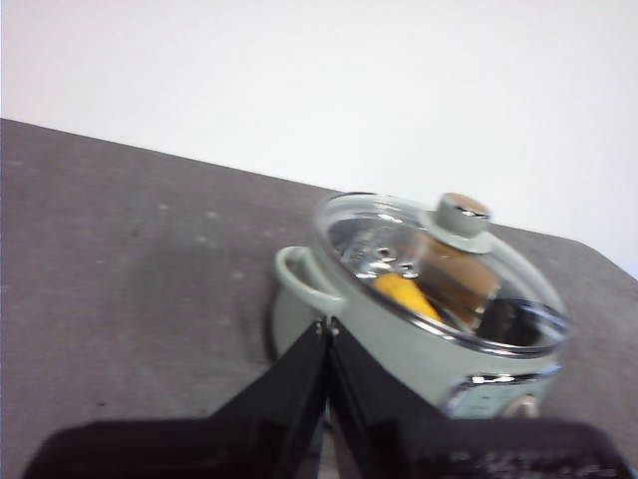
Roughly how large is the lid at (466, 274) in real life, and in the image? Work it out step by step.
Actual span: about 23.7 cm
Opposite edges: (334, 197), (566, 333)
Span in the image = sqrt((566 - 334)^2 + (333 - 197)^2) = 269 px
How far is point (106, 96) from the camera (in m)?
0.708
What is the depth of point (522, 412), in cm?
32.5
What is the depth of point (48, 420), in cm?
30.6
